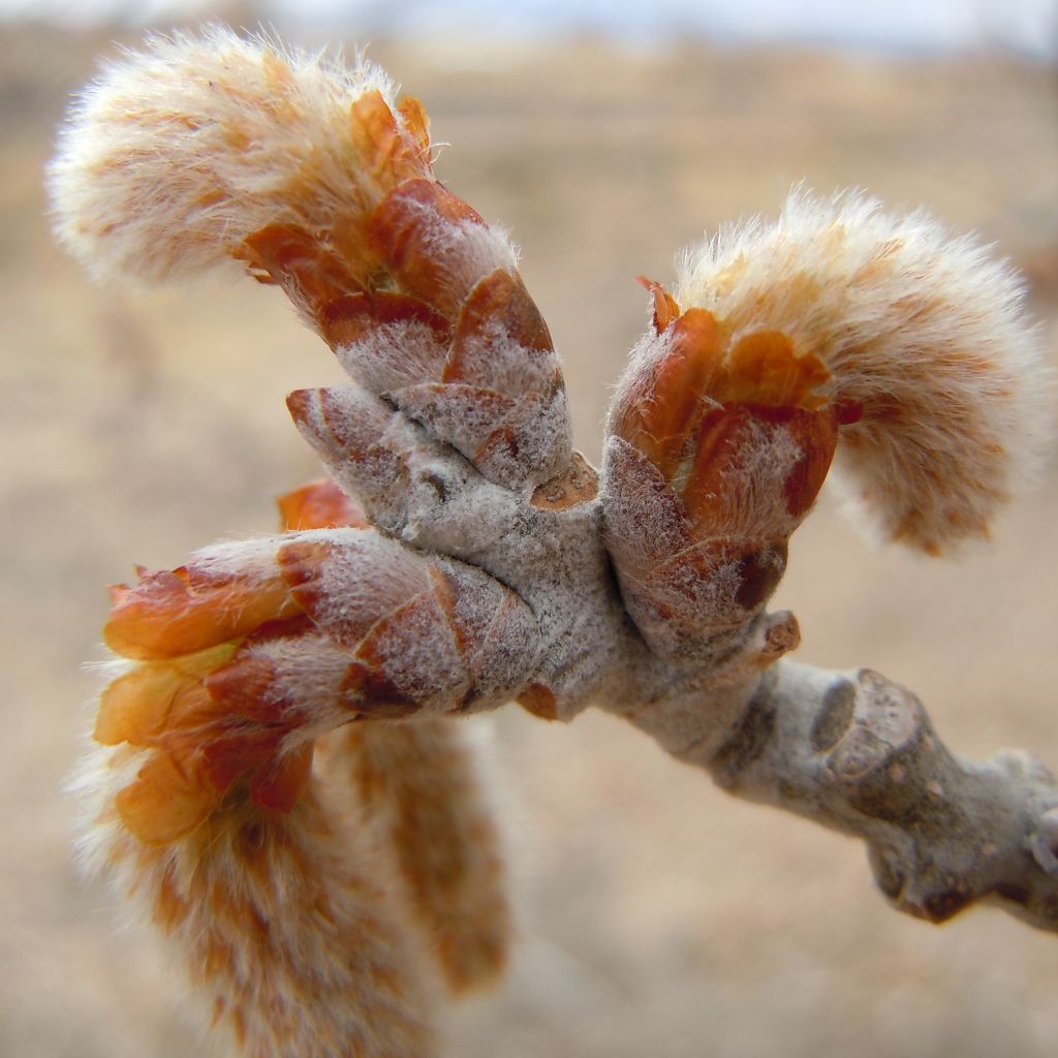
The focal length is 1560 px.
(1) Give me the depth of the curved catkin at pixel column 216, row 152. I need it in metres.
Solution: about 0.046 m
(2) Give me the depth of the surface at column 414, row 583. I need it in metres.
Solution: about 0.043 m
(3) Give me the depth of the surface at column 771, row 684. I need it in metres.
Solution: about 0.051 m
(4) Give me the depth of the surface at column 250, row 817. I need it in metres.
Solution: about 0.047 m
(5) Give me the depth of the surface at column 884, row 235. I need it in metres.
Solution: about 0.046 m
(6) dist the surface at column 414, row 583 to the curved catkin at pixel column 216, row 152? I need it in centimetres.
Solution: about 1.4 cm
